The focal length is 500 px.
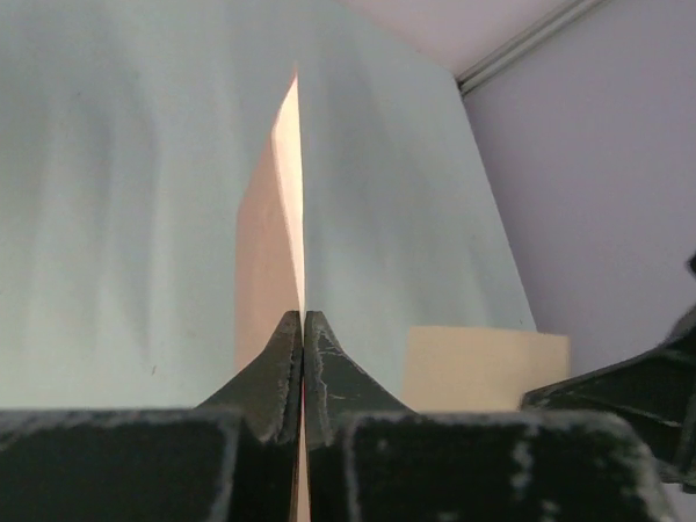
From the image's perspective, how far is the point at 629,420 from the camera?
28.5cm

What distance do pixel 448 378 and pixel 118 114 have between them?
0.30 meters

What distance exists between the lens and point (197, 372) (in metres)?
0.33

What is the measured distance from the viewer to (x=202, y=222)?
0.38 meters

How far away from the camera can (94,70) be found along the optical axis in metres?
0.36

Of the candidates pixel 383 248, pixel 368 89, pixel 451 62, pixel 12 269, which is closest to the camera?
pixel 12 269

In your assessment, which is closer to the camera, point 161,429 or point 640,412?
point 161,429

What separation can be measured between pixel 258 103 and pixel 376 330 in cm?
24.7

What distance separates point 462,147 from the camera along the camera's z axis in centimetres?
78.5

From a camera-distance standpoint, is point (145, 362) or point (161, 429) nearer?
point (161, 429)

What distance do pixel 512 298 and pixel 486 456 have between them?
0.72 meters

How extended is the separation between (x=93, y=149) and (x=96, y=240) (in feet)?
0.23

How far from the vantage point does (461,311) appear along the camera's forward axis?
0.61 m

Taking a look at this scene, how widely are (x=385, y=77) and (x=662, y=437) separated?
55.3 centimetres

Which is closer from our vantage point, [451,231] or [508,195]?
[451,231]

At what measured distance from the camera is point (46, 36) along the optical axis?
34.1 centimetres

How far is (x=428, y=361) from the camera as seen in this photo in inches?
13.62

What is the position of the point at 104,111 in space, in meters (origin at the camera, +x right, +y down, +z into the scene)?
(-0.179, -0.110, 0.354)

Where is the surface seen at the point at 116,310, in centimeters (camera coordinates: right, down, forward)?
(-14.8, 3.2, 30.8)

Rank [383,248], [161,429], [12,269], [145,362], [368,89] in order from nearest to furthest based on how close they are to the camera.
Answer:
[161,429] < [12,269] < [145,362] < [383,248] < [368,89]

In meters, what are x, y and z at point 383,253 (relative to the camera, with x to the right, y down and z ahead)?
(0.037, -0.008, 0.538)

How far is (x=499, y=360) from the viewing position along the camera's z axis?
1.052ft

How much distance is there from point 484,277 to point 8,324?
21.99 inches
